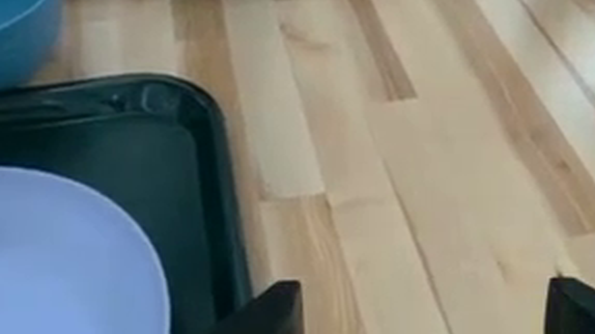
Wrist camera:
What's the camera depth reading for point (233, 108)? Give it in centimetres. 50.2 centimeters
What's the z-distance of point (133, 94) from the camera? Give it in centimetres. 50.1 centimeters
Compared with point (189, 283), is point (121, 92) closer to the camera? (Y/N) N
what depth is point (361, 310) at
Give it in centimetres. 37.1 centimeters
